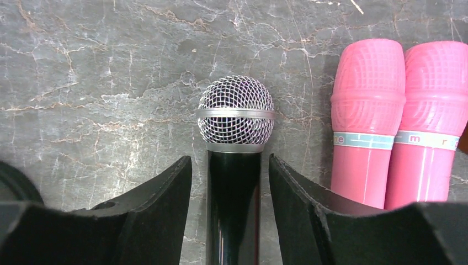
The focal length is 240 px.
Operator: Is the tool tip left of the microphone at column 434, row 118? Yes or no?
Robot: yes
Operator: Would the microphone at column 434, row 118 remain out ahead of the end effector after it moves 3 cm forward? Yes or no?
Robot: no
